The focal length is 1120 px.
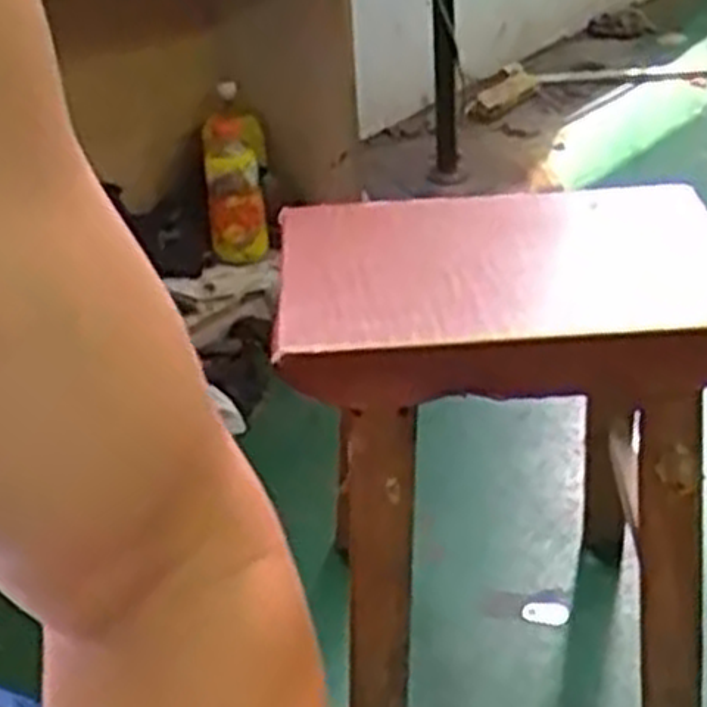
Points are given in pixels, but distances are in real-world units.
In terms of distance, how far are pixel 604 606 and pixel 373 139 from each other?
1.32 meters

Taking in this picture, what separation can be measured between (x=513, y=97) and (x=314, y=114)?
0.87m

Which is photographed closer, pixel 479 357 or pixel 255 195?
pixel 479 357

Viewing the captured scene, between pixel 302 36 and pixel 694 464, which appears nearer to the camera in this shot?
pixel 694 464

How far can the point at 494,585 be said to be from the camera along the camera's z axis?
50.65 inches

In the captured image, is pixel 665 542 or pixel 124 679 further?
pixel 665 542

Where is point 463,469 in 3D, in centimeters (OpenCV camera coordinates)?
(13.8, 14.5, 140.9)

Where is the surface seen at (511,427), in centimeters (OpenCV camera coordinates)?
(21.5, 10.1, 151.5)

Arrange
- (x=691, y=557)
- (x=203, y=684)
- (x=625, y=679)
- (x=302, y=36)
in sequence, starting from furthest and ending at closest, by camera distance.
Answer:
(x=302, y=36), (x=625, y=679), (x=691, y=557), (x=203, y=684)

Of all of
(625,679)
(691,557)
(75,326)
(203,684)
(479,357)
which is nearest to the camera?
(75,326)

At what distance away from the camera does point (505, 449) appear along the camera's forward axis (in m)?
1.47

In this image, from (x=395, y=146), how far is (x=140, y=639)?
6.395 feet

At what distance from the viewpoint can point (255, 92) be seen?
6.003 feet

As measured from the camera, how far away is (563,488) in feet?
4.69

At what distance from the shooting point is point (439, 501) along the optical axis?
137.3 centimetres

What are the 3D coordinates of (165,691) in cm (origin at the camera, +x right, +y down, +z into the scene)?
(-5.6, 10.2, 35.0)

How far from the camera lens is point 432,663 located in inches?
47.96

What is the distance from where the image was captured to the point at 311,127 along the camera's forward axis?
5.910 ft

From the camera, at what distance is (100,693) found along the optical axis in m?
0.36

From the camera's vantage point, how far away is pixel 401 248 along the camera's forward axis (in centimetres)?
95.5

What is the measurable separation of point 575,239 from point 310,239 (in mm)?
222

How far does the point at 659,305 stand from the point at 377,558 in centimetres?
29.8

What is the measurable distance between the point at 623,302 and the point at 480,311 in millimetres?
108
